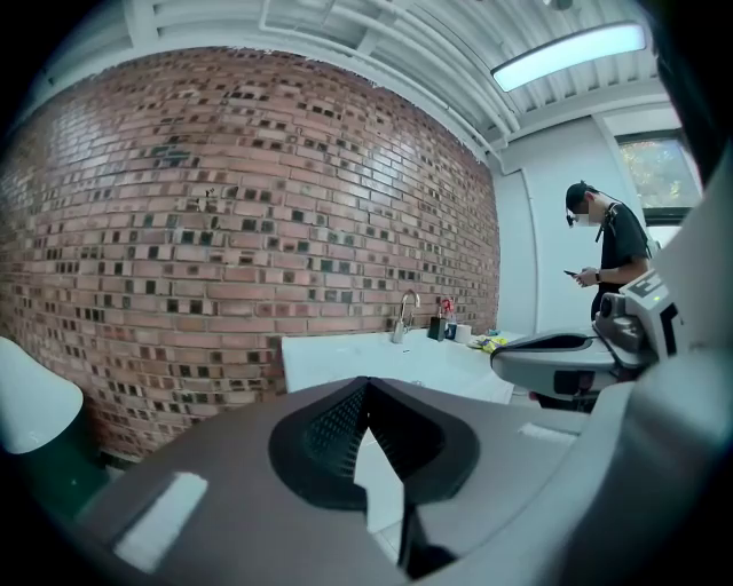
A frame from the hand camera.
Given the spot at x=250, y=388 and the spot at x=435, y=350, return the one farther from the camera.
A) the spot at x=250, y=388
B) the spot at x=435, y=350
B)
distance from camera to the spot at x=454, y=183?
A) 1.10 m
B) 1.65 m
A)
Check whether the distance from the camera to the spot at x=379, y=239 is below 1.5 m.
A) Yes
B) No
A)
distance the spot at x=379, y=239 and the spot at x=393, y=342
A) 0.49 m
B) 2.14 m
C) 1.03 m
D) 4.46 m
A)
How far apart are the spot at x=454, y=183 and the spot at x=435, y=350 in real space, point to point?
A) 2.41 m
B) 9.69 m
C) 1.20 m
D) 4.84 m
C)
How far off is the spot at x=247, y=267 from whoever took this picture?
A) 2.53 m
B) 0.54 m
C) 0.25 m
D) 1.17 m
B)
At what distance from the camera does the spot at x=428, y=333 appear?
A) 0.46 m
B) 0.92 m
B)
